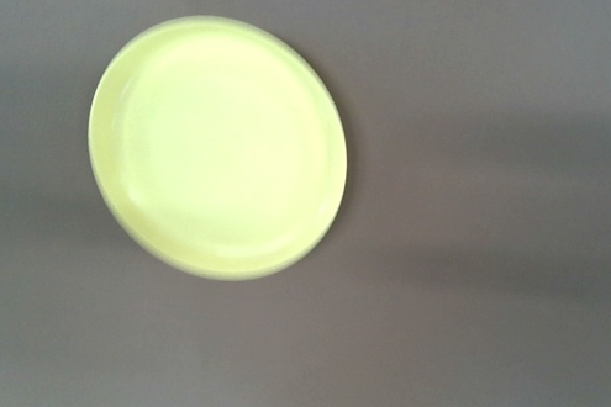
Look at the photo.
Operator: Ignore everything else; how wide is the yellow plate?
Robot: about 184 mm
Operator: Find the distance between the yellow plate and the camera.
Robot: about 347 mm
